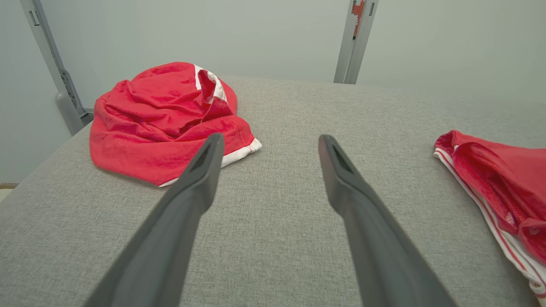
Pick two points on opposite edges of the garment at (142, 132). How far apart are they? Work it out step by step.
Physical size ≈ 19.8 cm
Edge pixels: (90, 150), (236, 100)
Apparent size = sqrt((236 - 90)^2 + (150 - 100)^2) = 154 px
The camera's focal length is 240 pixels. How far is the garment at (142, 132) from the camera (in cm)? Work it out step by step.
Distance = focal length * physical size / apparent size = 240 * 19.8 / 154 = 30.9 cm
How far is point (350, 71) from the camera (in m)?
0.783
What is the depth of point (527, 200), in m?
0.200
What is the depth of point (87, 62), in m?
0.817
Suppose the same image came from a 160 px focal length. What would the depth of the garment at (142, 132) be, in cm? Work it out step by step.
Distance = focal length * physical size / apparent size = 160 * 19.8 / 154 = 20.6 cm
